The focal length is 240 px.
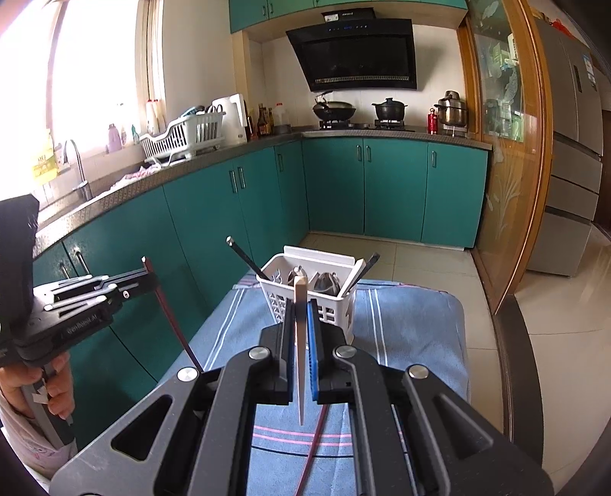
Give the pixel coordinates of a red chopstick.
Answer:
[311, 450]

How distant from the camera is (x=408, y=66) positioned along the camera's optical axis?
3.924 feet

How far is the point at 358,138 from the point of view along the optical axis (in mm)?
1334

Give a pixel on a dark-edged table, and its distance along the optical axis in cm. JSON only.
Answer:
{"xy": [420, 330], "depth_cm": 38.7}

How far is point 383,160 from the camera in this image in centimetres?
134.5

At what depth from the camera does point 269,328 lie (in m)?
0.101

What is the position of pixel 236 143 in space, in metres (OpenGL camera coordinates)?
(-0.321, 0.513, -1.040)

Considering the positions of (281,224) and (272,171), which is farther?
(281,224)

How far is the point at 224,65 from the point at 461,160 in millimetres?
1779

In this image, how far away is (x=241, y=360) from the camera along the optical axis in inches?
2.93

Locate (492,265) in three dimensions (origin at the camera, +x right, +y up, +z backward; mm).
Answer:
(1095, -103, -1031)

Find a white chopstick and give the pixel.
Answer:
(301, 344)

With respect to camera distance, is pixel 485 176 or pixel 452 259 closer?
pixel 485 176

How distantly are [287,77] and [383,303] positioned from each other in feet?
6.721

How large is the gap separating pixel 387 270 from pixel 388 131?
33.25 inches

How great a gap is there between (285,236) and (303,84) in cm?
136.1

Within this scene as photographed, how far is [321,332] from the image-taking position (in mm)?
97

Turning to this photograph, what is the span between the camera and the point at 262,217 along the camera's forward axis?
1.186 m

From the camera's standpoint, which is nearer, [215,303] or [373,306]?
[373,306]

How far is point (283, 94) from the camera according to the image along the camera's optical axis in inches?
69.42
